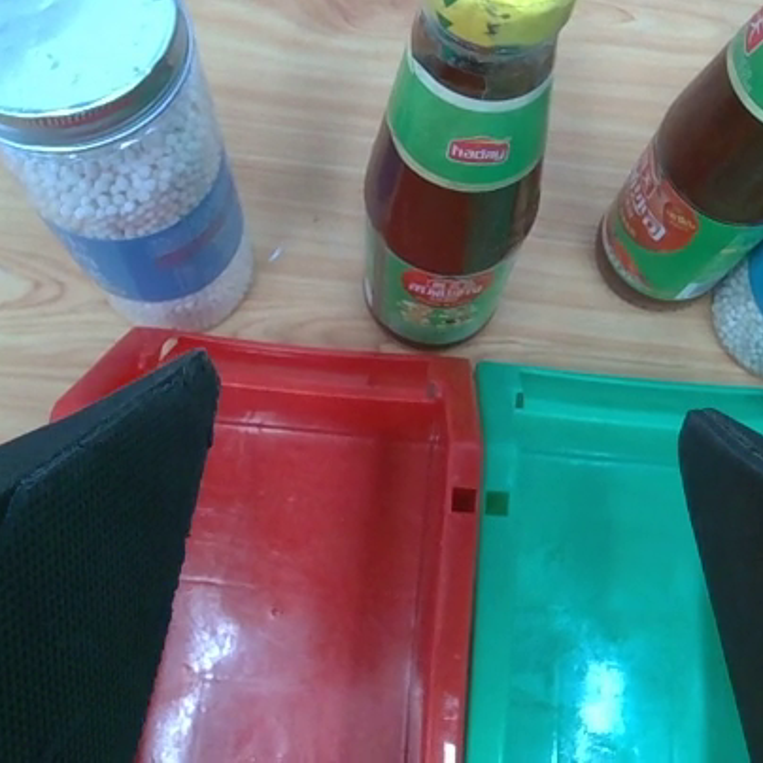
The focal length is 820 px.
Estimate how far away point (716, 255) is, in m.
0.281
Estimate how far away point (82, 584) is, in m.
0.097
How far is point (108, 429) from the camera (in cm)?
10.9
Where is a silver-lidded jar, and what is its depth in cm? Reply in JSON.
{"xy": [59, 36], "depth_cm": 18.5}
